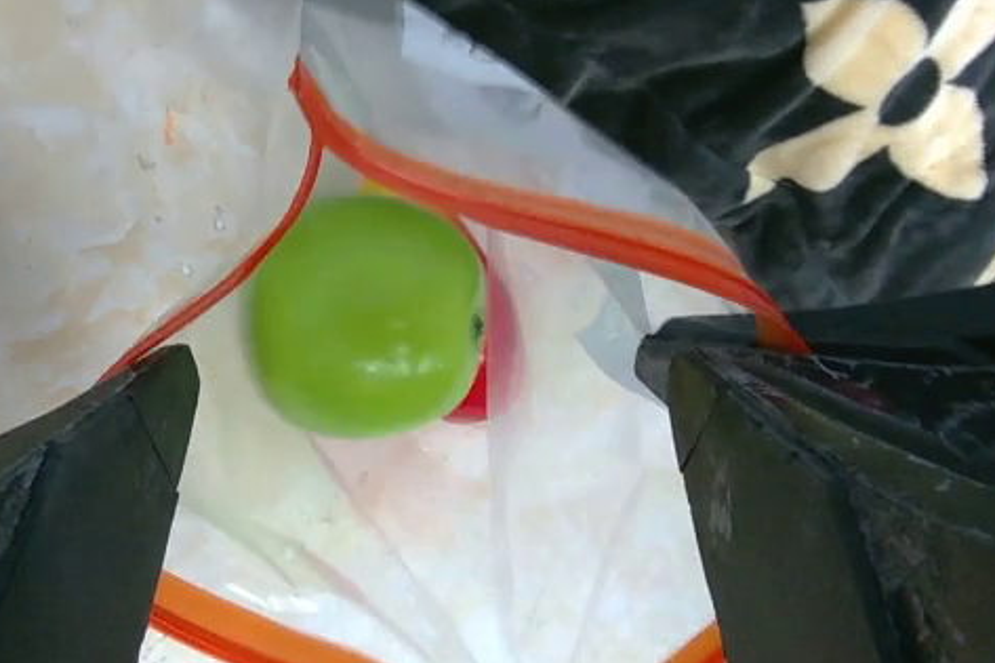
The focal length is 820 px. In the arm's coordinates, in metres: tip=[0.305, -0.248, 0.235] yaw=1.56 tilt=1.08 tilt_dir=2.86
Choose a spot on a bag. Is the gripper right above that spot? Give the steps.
Bag: at (440, 577)
Spot straight below the gripper: (207, 377)
Error right in the image ≈ 0.113 m
Error up in the image ≈ -0.093 m
Image right, in the arm's axes = (cos(yaw), sin(yaw)) = (cos(1.56), sin(1.56)) = (0.011, 1.000)
Image up, in the arm's axes = (-sin(yaw), cos(yaw)) = (-1.000, 0.011)
Move = error right · image right + error up · image up = 0.113 · (0.011, 1.000) + (-0.093) · (-1.000, 0.011) = (0.094, 0.112) m
New position = tip + move = (0.305, -0.248) + (0.094, 0.112) = (0.399, -0.136) m
Distance to move = √(0.094² + 0.112²) = 0.146 m
Lined up (within 0.02 m)? 0.146 ≥ 0.02, so no
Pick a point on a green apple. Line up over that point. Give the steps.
Green apple: at (364, 314)
Spot straight below the gripper: (207, 377)
Error right in the image ≈ 0.038 m
Error up in the image ≈ 0.021 m
Image right, in the arm's axes = (cos(yaw), sin(yaw)) = (cos(1.56), sin(1.56)) = (0.011, 1.000)
Image up, in the arm's axes = (-sin(yaw), cos(yaw)) = (-1.000, 0.011)
Move = error right · image right + error up · image up = 0.038 · (0.011, 1.000) + 0.021 · (-1.000, 0.011) = (-0.021, 0.038) m
New position = tip + move = (0.305, -0.248) + (-0.021, 0.038) = (0.284, -0.210) m
Distance to move = √((-0.021)² + 0.038²) = 0.043 m
Lined up already (within 0.02 m)? 0.043 ≥ 0.02, so no
